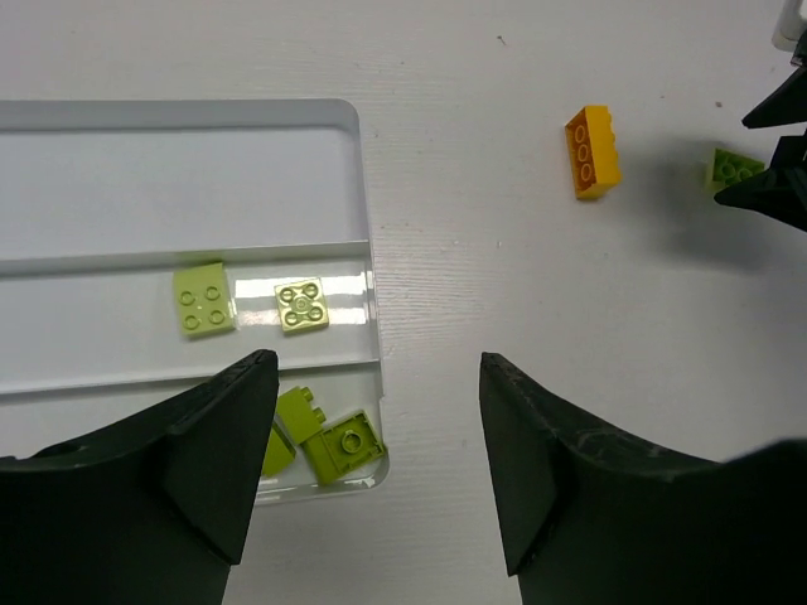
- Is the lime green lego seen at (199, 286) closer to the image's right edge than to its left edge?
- No.
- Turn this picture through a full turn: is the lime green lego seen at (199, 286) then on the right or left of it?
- Left.
